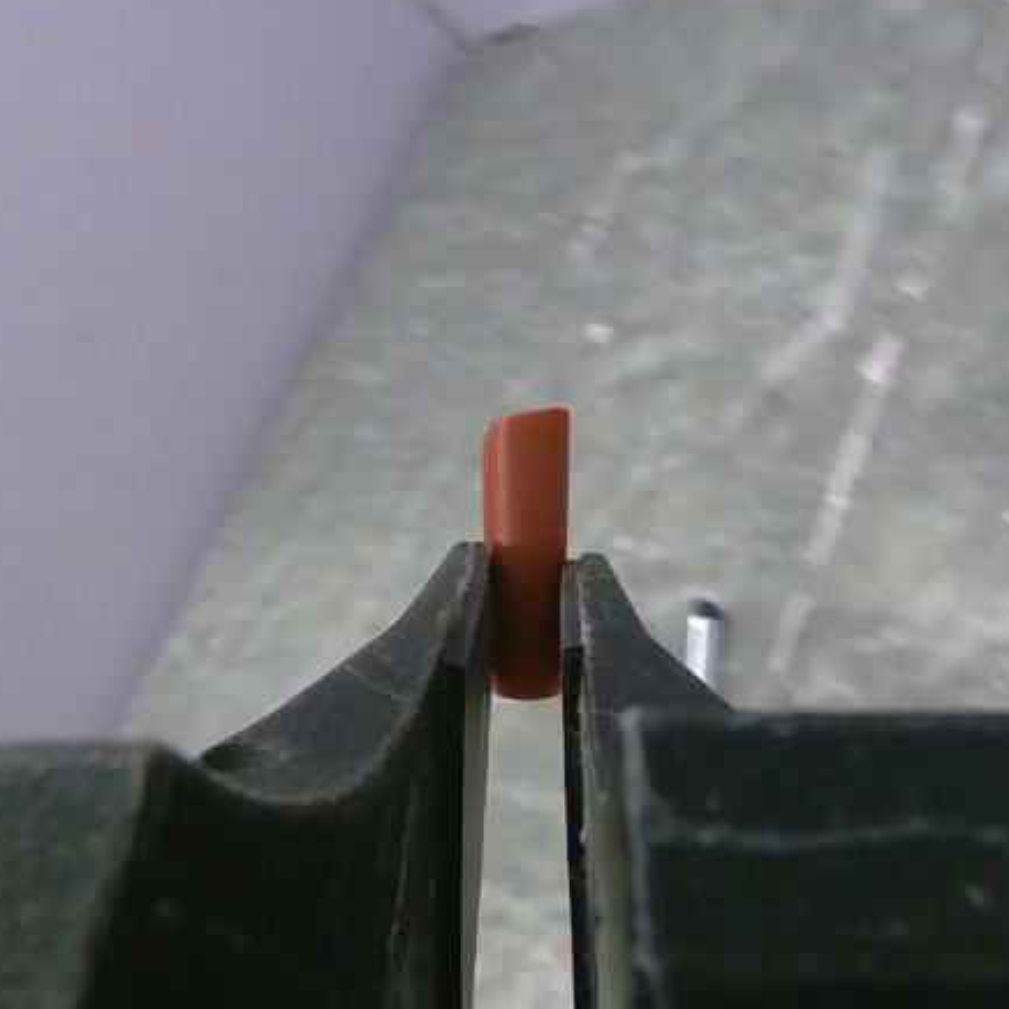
<question>Please work out how wide the red-brown cap at <526, 505> is. Use cm. Format: JSON</question>
<answer>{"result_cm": 1.1}</answer>
<question>How long does the red-brown cap at <526, 505> measure from end to end? Use cm. Format: JSON</question>
<answer>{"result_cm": 4.1}</answer>
